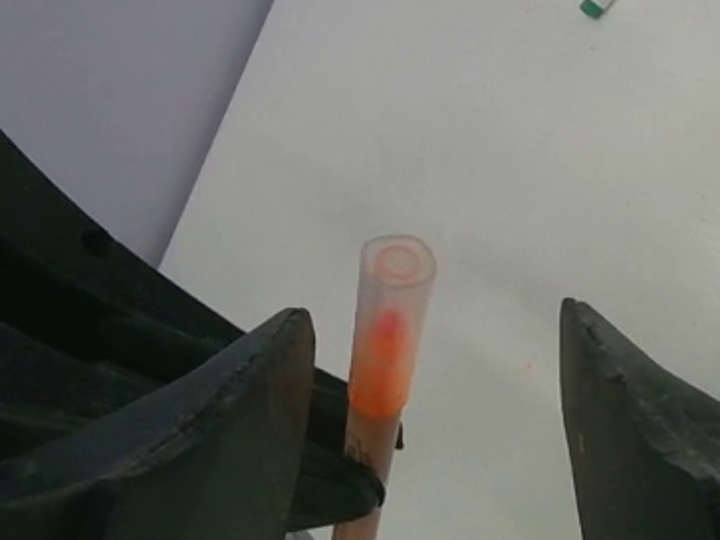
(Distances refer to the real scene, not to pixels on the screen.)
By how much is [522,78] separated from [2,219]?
0.309m

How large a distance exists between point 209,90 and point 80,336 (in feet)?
1.903

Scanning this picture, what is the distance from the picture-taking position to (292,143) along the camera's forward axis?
60.7 centimetres

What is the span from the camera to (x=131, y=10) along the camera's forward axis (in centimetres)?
67.3

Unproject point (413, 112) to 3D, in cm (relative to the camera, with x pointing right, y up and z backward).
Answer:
(3.4, 10.0, -49.3)

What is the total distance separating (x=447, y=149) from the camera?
0.458 m

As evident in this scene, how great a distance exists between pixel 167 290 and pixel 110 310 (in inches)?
0.54

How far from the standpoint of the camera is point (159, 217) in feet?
2.483

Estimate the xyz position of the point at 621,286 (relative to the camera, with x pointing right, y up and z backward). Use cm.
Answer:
(11.5, -0.8, -33.6)

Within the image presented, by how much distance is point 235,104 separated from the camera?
0.711 m

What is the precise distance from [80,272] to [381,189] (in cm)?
33.2

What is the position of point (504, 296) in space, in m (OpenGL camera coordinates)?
(0.073, -0.013, -0.392)

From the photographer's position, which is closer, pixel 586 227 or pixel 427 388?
pixel 586 227

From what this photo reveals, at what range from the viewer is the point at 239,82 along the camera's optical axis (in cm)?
71.8

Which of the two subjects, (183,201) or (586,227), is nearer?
(586,227)

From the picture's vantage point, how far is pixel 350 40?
0.579m

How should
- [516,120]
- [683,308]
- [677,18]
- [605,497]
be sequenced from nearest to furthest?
[605,497]
[683,308]
[677,18]
[516,120]

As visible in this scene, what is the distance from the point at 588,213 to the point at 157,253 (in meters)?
0.504

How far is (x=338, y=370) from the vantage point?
48.8 centimetres

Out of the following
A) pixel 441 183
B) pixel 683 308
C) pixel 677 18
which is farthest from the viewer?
pixel 441 183

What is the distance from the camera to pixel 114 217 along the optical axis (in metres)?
0.737

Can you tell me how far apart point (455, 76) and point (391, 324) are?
348mm
